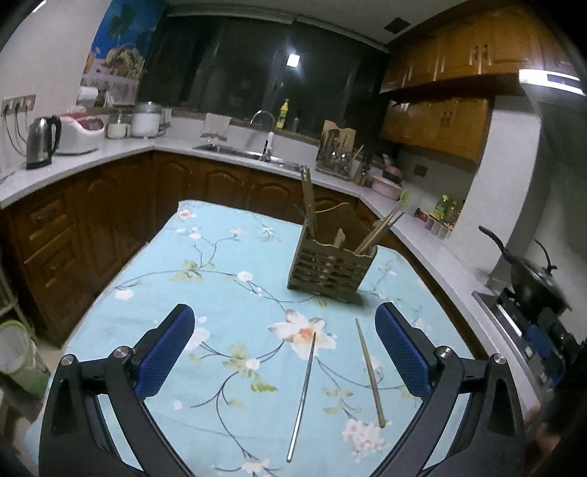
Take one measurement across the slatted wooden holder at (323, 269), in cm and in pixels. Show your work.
Actual size ≈ 19.3 cm
Edge pixels: (323, 295), (349, 204)
Size in pixels = √((349 − 323)² + (295 − 204)²) = 95 px
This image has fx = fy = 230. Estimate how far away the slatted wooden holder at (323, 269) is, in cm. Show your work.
Distance = focal length × actual size ÷ size in pixels = 230 × 19.3 ÷ 95 = 46.7 cm
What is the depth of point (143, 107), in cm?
129.6
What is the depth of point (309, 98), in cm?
173.4
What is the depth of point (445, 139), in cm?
93.5
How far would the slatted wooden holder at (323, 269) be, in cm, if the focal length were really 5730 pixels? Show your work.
Distance = focal length × actual size ÷ size in pixels = 5730 × 19.3 ÷ 95 = 1164.1 cm
